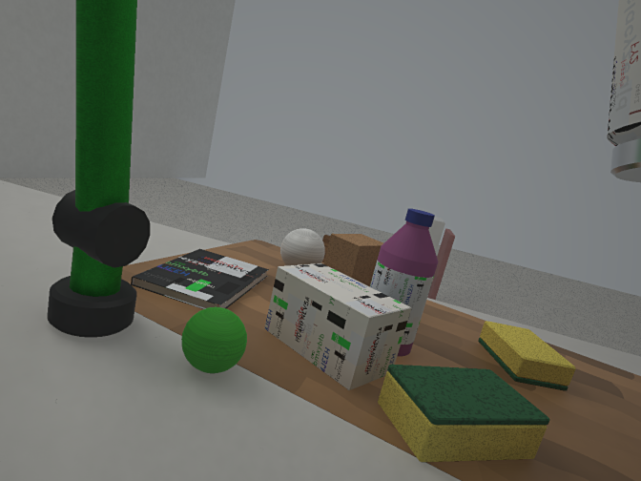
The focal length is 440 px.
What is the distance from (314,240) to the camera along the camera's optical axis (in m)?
0.686

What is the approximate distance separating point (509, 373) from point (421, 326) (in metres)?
0.124

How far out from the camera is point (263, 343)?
0.455 meters

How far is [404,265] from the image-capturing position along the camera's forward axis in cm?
47.7

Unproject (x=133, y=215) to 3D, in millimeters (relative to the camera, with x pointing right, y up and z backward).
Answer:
(-168, 23, -382)

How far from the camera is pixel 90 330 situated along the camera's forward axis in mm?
380

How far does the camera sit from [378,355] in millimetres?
425

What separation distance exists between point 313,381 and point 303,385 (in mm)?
13

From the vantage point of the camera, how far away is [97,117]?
34.3cm

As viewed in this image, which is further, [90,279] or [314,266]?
[314,266]

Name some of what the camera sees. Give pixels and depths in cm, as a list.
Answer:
- ball [214, 340]: 35.2 cm
- box [336, 323]: 41.6 cm
- sponge [526, 356]: 51.0 cm

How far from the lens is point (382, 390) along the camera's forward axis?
0.391 meters

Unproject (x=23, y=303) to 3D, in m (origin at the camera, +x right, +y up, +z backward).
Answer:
(-0.294, -0.061, -0.414)

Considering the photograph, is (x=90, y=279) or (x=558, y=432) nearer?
(x=90, y=279)

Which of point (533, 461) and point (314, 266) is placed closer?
point (533, 461)

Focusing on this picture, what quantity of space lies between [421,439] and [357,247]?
0.290 m

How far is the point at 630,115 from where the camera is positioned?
0.703 feet

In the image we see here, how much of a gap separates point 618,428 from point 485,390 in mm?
191
